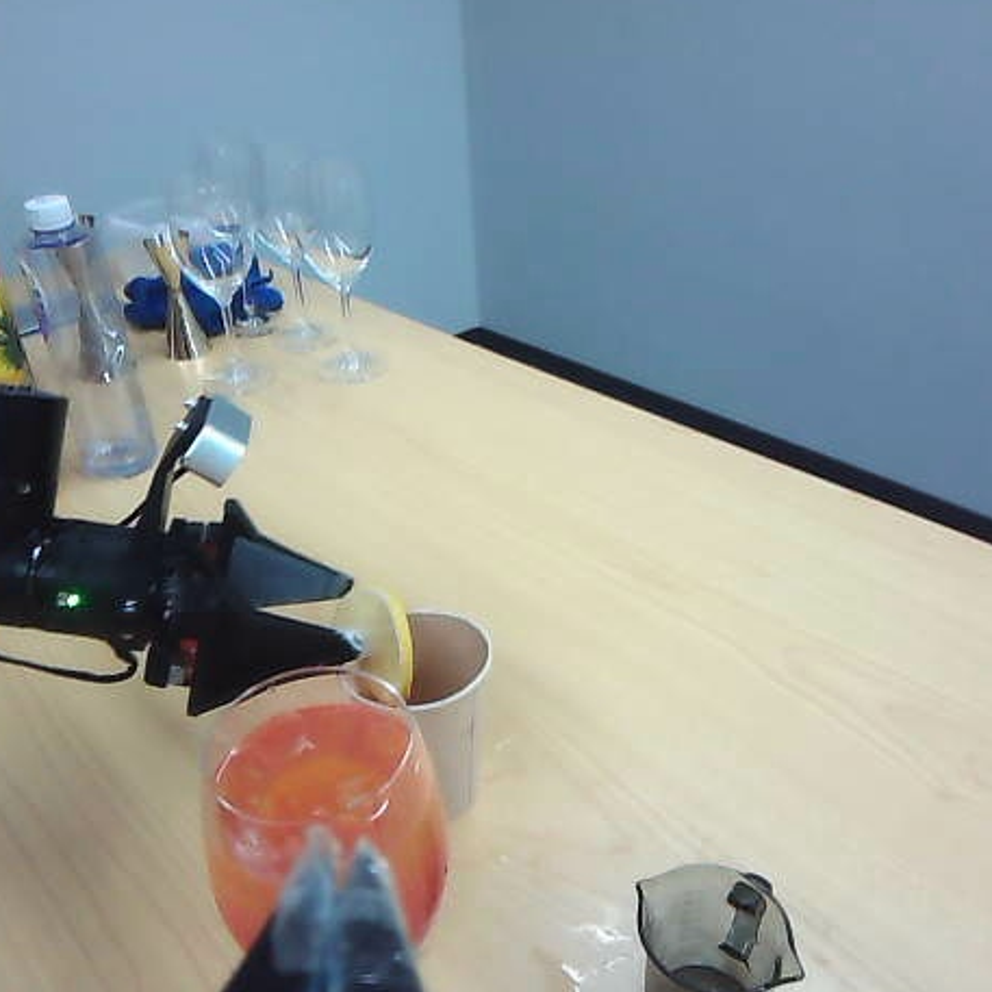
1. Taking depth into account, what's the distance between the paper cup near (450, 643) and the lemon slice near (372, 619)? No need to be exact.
Looks like 4 cm.
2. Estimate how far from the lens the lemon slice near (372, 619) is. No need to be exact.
Maybe 50 cm.
